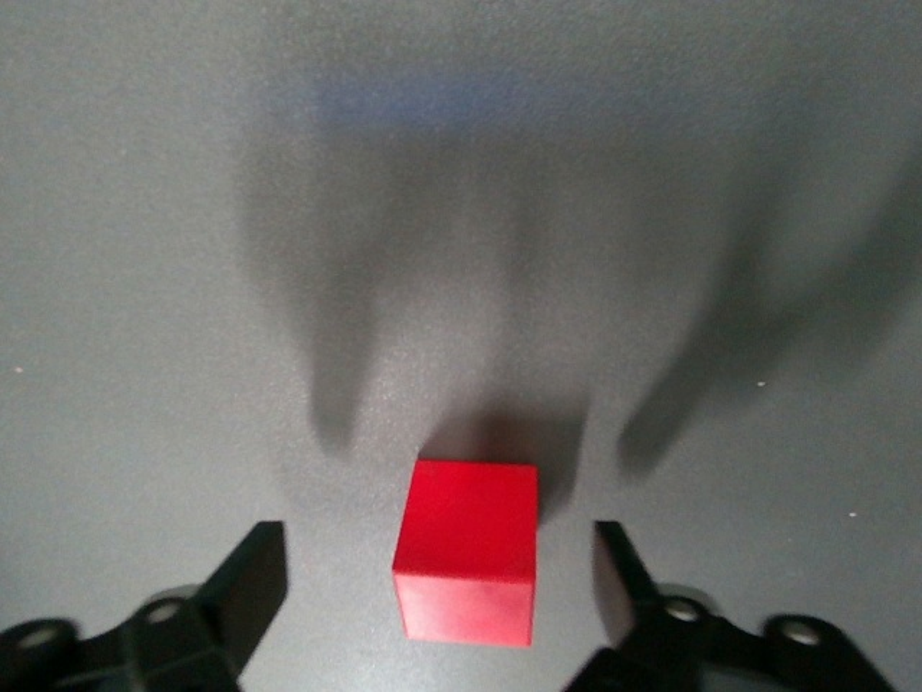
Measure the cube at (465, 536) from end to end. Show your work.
True size: about 4.7 cm
Endpoints: (460, 643), (470, 461)
Apparent size = sqrt((470 - 460)^2 + (643 - 461)^2) = 182 px
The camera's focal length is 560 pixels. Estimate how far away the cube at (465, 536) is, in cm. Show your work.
Distance from the camera = focal length * true size / apparent size = 560 * 4.7 / 182 = 14.5 cm
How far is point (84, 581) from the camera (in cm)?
21.8
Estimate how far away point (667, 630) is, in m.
0.100
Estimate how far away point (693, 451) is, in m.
0.152
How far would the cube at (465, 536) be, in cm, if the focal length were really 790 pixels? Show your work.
Distance from the camera = focal length * true size / apparent size = 790 * 4.7 / 182 = 20.4 cm
